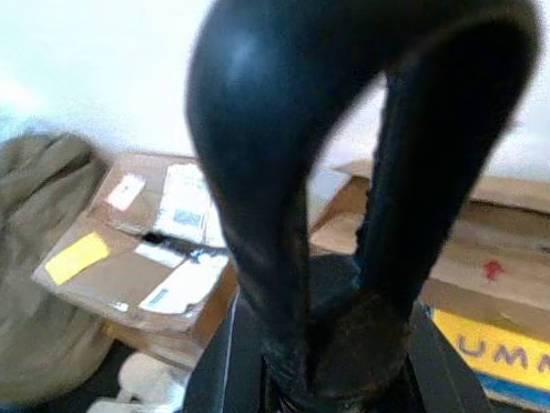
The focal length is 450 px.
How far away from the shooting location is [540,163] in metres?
0.53

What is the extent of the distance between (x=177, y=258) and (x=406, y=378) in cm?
77.4

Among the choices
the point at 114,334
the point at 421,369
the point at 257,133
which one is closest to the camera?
the point at 257,133

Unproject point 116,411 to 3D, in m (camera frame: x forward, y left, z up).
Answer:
(0.985, 0.352, -0.455)

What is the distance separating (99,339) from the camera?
100.6cm

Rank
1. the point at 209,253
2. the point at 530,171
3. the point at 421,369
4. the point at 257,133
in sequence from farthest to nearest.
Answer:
the point at 209,253, the point at 530,171, the point at 421,369, the point at 257,133

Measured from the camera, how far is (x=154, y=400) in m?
0.96

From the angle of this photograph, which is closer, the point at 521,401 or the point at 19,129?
the point at 521,401

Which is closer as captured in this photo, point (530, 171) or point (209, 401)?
point (209, 401)

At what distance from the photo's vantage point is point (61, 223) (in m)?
0.93

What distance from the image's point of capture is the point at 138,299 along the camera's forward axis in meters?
0.76

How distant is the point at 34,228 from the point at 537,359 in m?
0.88

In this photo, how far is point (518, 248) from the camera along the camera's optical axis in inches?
19.75

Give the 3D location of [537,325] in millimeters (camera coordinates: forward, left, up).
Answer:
(481, -285, -130)

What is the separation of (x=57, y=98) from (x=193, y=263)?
0.43 meters

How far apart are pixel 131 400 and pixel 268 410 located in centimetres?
105.6

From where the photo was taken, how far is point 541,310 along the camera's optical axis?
1.481 ft

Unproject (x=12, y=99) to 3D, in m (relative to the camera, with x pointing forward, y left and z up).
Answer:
(0.969, 0.556, 0.226)

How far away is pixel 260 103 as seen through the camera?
48 millimetres

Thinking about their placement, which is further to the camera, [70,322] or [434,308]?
[70,322]

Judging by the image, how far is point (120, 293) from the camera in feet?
2.54

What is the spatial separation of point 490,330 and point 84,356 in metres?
0.84

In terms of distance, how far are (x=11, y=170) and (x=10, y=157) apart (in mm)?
27
